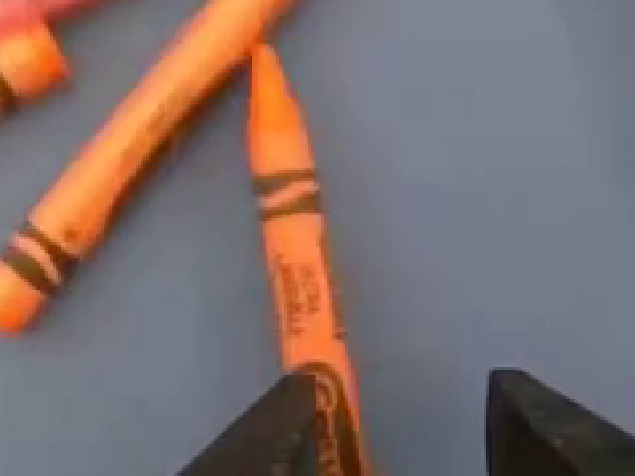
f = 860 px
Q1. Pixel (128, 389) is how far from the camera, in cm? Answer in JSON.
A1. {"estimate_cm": 12}

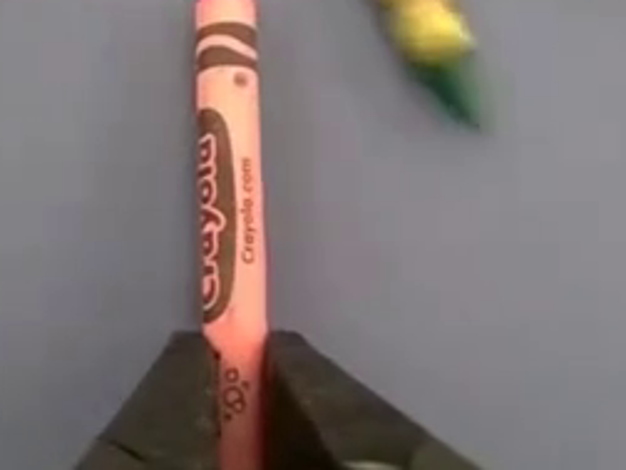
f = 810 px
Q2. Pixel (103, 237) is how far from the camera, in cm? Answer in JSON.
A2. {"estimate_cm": 11}

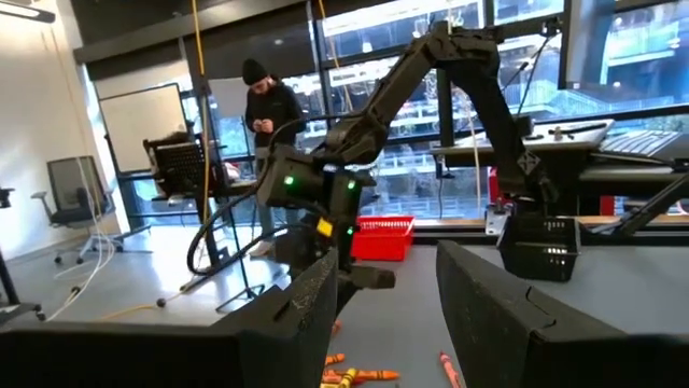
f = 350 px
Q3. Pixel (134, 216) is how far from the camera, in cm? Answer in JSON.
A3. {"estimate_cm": 405}

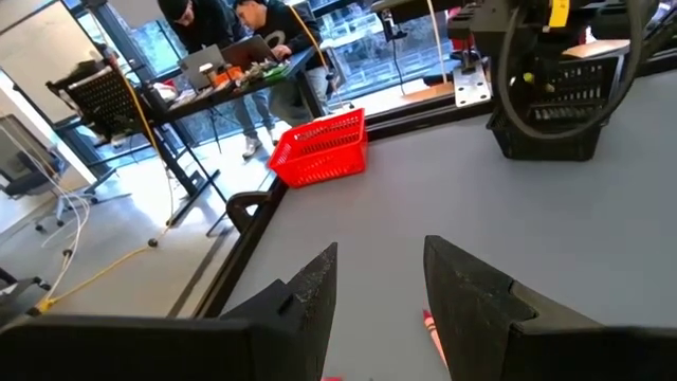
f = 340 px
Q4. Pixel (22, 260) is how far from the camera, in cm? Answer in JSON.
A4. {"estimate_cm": 311}

